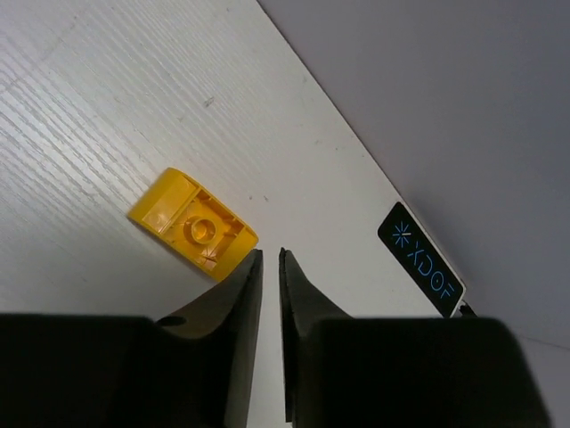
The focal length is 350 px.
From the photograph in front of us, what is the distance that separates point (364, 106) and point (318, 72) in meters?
0.038

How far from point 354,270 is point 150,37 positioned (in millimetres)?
187

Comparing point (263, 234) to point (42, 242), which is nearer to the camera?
point (42, 242)

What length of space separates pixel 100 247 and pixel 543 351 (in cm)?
34.1

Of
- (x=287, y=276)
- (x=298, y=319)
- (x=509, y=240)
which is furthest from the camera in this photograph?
(x=509, y=240)

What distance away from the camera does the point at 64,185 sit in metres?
0.160

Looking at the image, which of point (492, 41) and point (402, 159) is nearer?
point (492, 41)

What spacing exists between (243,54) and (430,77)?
0.344 ft

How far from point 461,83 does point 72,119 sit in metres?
0.188

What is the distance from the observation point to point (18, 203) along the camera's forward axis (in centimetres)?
15.2

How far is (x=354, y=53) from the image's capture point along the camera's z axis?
19.8 cm

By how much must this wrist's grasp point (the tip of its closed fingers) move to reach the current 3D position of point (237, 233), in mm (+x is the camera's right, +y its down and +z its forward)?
(-18, -9, 31)

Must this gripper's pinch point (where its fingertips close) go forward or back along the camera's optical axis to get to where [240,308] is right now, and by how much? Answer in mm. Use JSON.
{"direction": "back", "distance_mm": 60}

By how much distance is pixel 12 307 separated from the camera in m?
0.151

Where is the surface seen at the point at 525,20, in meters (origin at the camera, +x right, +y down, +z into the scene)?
(0.094, -0.078, 0.135)

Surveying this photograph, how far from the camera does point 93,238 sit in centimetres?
16.6

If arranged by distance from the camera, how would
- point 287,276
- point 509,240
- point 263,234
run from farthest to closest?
point 509,240 > point 263,234 > point 287,276

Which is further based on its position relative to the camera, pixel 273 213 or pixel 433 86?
pixel 273 213

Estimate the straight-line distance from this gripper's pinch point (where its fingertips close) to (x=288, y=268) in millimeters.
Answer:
31

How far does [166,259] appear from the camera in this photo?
0.182 m

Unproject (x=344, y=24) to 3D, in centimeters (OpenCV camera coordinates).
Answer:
(3.2, -10.6, 18.8)

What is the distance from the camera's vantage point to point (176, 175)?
0.170m

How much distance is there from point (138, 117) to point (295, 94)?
96 millimetres

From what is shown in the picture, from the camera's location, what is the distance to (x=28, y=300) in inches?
6.05

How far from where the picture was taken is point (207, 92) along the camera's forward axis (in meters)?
0.192

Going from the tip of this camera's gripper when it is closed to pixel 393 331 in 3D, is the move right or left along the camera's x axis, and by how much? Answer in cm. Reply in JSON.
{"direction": "right", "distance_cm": 1.7}

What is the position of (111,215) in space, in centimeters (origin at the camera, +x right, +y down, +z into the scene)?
(-8.5, -0.2, 17.0)
